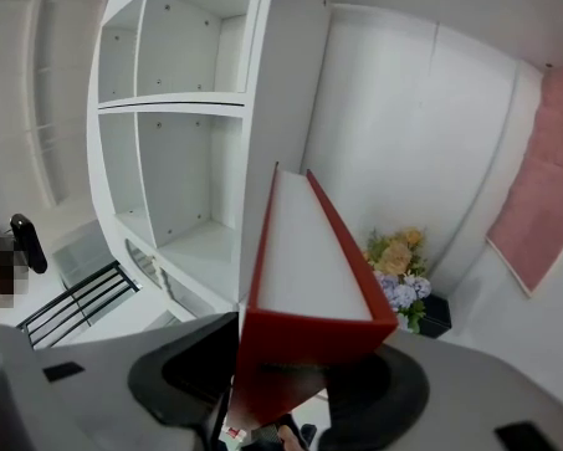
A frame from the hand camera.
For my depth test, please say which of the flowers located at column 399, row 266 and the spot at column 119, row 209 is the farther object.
spot at column 119, row 209
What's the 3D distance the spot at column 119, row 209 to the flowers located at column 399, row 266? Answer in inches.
38
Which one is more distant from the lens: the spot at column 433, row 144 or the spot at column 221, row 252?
spot at column 221, row 252
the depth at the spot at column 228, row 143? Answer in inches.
21
